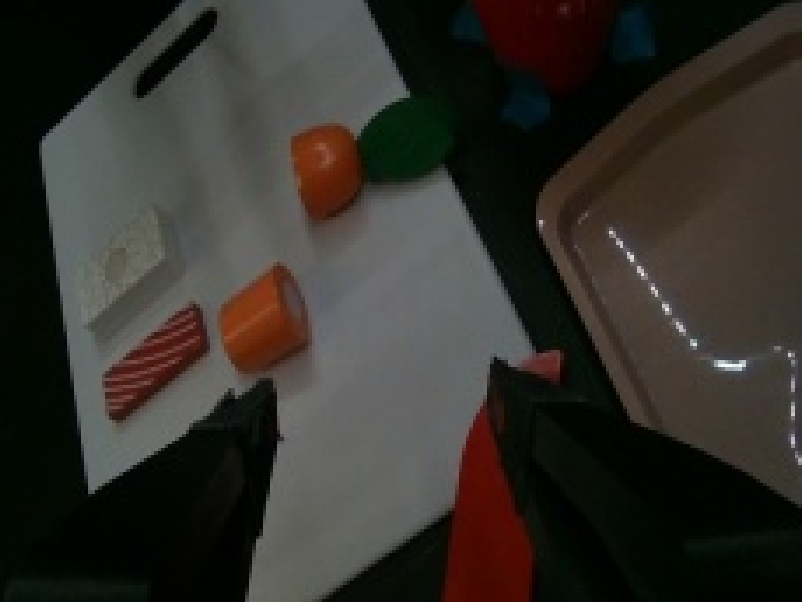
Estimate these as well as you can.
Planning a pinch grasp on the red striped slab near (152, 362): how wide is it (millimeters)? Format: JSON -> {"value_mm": 31}
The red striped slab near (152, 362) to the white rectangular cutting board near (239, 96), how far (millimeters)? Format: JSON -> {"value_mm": 161}
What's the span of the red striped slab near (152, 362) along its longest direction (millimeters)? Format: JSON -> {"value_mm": 76}
